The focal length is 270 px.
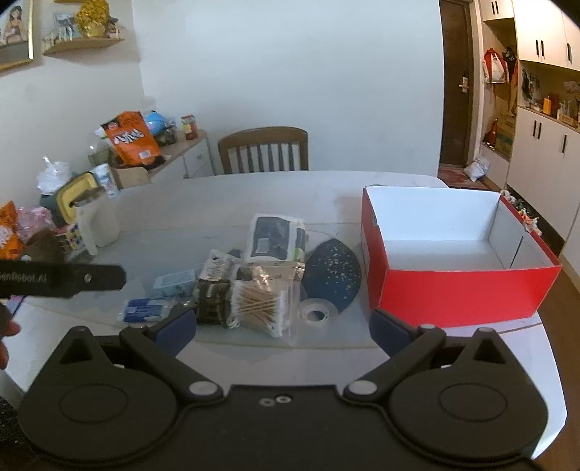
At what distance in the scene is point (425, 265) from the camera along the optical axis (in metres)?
0.376

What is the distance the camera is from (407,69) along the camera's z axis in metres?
1.201

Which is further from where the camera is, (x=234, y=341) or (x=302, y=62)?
(x=302, y=62)

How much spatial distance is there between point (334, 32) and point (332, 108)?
0.490 m

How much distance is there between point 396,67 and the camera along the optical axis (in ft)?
3.969

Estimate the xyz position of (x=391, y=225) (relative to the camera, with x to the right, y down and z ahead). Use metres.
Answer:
(0.182, -0.034, 0.431)

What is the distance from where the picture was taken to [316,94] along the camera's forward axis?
4.684ft

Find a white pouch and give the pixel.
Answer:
[274,237]

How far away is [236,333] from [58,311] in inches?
13.17

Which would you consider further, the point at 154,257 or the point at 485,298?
the point at 154,257

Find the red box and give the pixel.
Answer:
[460,286]

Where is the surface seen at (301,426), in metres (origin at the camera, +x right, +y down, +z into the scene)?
(0.003, 0.035, 0.044)

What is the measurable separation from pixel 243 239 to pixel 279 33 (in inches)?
57.45

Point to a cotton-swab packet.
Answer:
(263, 303)

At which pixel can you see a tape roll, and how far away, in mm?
(316,312), 325 mm

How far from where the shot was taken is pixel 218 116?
64.09 inches

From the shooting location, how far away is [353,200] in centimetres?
57.0

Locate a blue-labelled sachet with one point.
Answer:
(147, 310)

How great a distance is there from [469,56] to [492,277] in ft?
9.330

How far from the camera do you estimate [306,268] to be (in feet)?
1.224

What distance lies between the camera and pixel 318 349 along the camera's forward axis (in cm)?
28.5

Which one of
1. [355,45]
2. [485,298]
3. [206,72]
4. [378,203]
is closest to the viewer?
[485,298]

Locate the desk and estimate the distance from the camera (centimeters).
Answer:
(218,203), 60.1 centimeters
